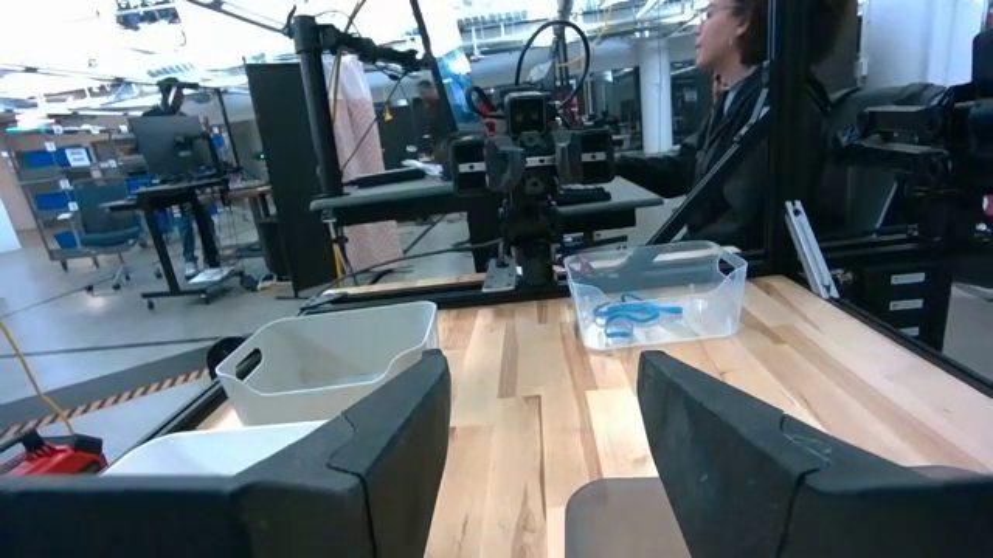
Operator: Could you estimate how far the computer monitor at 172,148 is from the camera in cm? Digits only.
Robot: 396.5
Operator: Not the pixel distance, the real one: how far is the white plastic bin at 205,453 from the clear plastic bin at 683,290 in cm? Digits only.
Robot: 60.5
